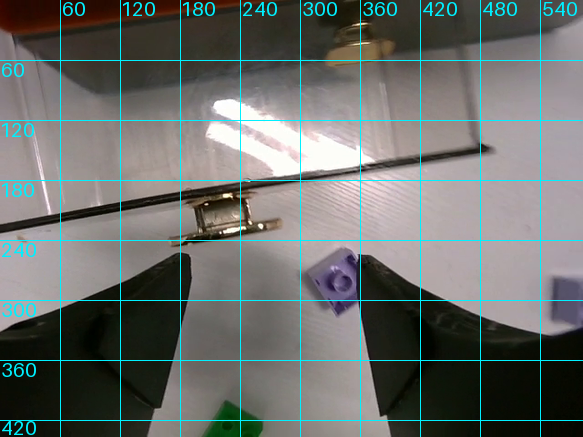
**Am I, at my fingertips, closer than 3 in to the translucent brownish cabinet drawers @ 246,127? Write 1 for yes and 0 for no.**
0

